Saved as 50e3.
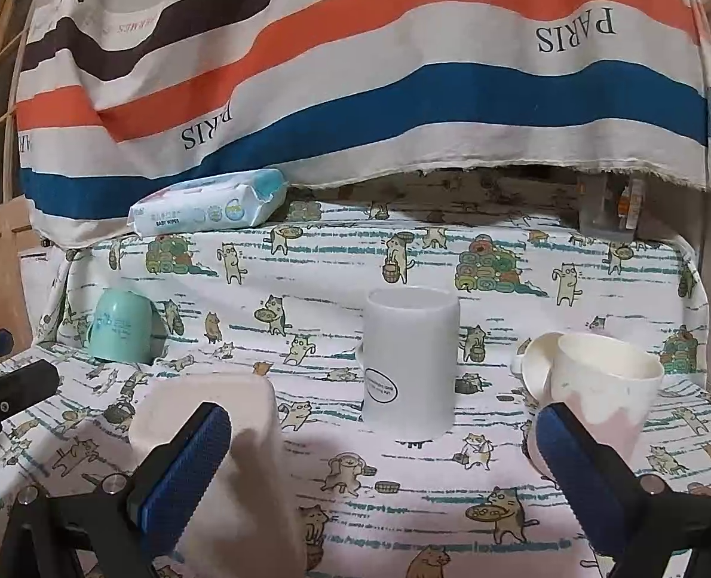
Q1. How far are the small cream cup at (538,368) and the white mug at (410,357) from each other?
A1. ~7.3 in.

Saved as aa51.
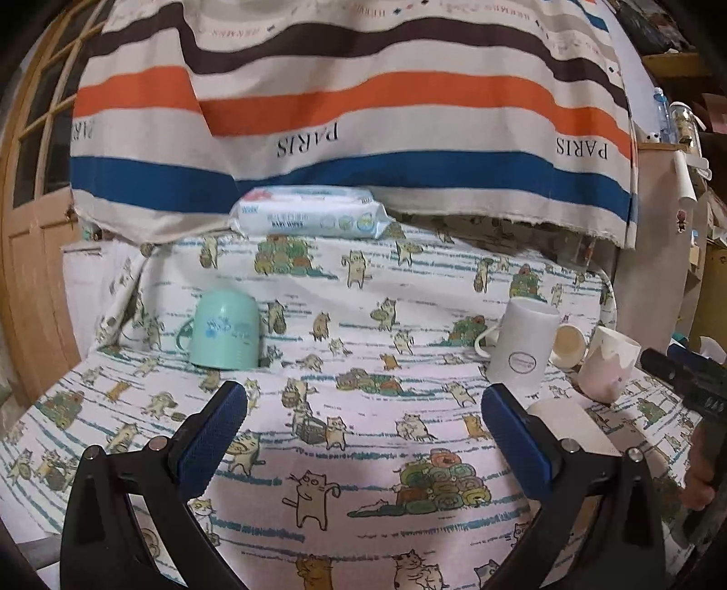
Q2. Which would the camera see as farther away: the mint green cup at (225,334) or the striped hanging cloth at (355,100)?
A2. The striped hanging cloth.

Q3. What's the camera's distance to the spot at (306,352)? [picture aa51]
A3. ~14.4 in.

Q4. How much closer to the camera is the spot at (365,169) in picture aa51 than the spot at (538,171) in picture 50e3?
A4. 3.6 in.

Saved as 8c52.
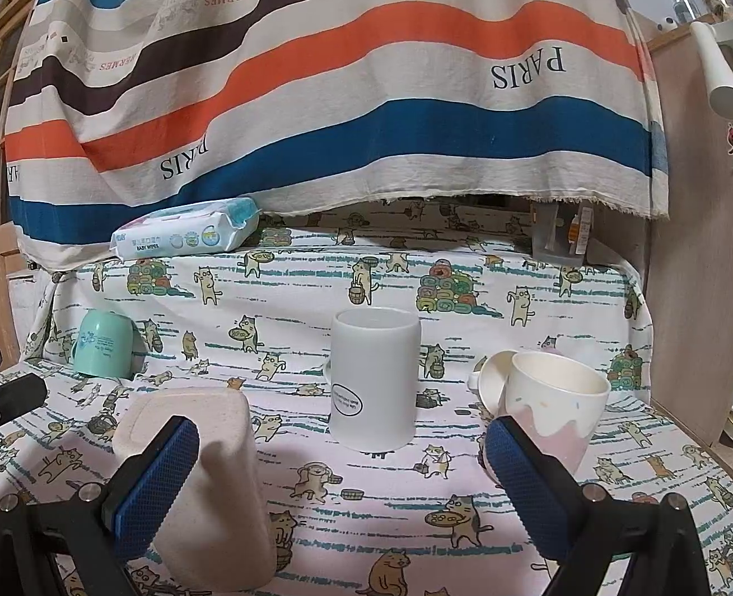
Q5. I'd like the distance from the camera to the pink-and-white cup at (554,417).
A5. ~7.5 in.

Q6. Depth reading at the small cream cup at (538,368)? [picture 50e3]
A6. ~13.9 in.

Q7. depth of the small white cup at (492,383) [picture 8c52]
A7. ~14.7 in.

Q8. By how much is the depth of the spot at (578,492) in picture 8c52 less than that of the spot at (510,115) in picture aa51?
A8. 10.0 in.

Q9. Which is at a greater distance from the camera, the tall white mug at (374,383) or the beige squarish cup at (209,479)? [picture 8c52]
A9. The tall white mug.

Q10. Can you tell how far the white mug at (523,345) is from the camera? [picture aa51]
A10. ~11.5 in.

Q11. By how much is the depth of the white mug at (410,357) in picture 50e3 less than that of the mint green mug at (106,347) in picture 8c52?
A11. 3.8 in.

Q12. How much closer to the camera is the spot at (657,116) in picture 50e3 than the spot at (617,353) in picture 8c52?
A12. 6.1 in.

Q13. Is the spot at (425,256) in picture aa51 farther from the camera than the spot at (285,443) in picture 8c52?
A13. Yes.

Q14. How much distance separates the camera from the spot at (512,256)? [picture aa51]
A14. ~17.4 in.

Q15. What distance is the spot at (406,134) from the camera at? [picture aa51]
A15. ~14.6 in.

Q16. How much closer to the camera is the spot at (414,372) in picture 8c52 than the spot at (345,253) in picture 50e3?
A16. 4.9 in.

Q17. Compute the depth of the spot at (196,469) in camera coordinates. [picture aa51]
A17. ~2.5 in.

